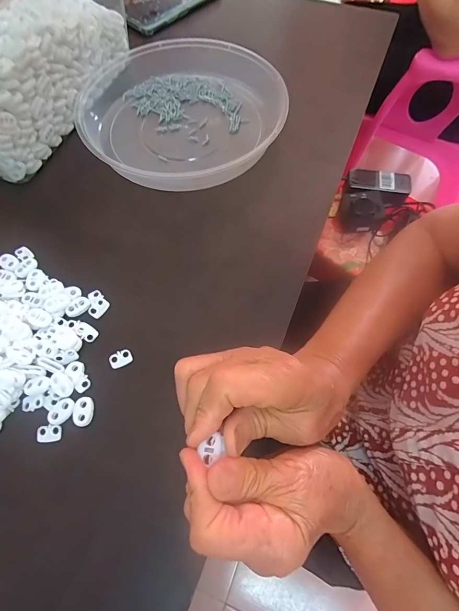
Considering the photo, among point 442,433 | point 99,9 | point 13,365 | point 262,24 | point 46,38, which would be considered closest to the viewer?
point 442,433

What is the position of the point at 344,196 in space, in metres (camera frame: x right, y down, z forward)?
(0.243, -0.230, 0.705)

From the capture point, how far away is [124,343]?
11.64 inches

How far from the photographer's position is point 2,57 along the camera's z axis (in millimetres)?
308

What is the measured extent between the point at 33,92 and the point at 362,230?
1.995 feet

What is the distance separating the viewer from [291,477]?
0.185 metres

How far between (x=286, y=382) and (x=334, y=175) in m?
0.291

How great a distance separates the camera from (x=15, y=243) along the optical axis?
1.140 feet

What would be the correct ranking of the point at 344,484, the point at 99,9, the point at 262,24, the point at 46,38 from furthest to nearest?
the point at 262,24, the point at 99,9, the point at 46,38, the point at 344,484

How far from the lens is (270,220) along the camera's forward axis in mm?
351

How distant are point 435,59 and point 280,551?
0.859 meters

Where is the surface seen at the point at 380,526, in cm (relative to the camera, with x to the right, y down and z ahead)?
(9.7, 14.2, 21.5)

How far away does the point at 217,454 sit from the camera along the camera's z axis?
7.66 inches

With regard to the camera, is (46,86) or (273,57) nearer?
(46,86)

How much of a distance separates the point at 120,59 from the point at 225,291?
36.7 centimetres

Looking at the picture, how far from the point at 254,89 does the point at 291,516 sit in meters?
0.467

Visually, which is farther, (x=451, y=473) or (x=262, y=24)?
(x=262, y=24)

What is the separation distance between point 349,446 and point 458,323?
0.161m

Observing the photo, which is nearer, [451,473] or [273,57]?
[451,473]

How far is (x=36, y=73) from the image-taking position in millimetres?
336

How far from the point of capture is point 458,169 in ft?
3.021

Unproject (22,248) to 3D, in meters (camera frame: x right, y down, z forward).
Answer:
(-0.210, -0.058, 0.341)

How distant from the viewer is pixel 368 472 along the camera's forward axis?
0.309 m
